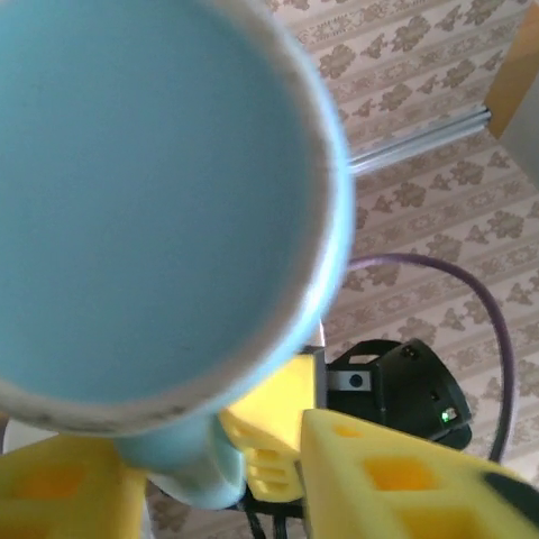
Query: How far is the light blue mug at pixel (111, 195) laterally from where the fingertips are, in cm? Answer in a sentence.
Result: The lateral offset of the light blue mug at pixel (111, 195) from the gripper fingertips is 1.4 cm to the left.
